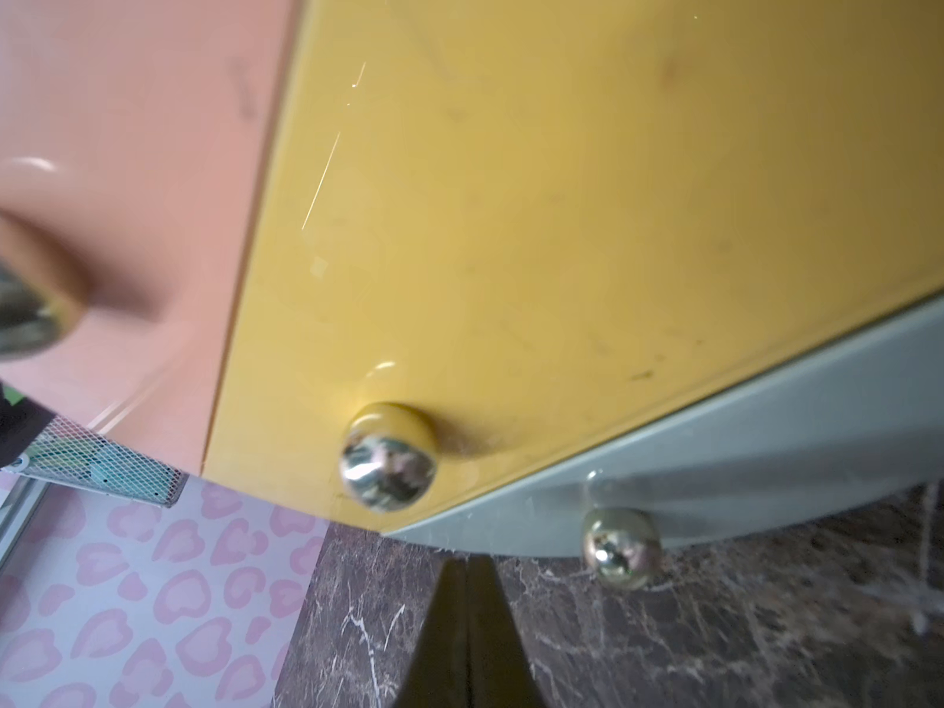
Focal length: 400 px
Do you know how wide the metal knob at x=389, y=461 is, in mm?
I'd put it at 20 mm.
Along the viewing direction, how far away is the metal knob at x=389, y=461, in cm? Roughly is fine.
The metal knob at x=389, y=461 sits about 8 cm away.
